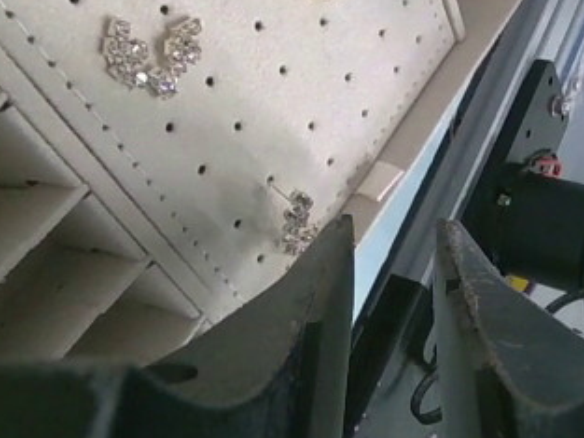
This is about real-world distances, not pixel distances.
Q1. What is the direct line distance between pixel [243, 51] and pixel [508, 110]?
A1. about 0.315 m

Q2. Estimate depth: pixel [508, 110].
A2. about 0.423 m

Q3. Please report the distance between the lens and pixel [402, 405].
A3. about 0.395 m

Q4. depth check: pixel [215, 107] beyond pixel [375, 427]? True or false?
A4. false

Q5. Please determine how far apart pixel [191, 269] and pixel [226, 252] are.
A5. about 0.009 m

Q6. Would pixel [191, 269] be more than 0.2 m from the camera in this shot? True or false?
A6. false

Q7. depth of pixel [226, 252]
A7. about 0.150 m

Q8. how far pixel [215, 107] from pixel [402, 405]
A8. about 0.292 m

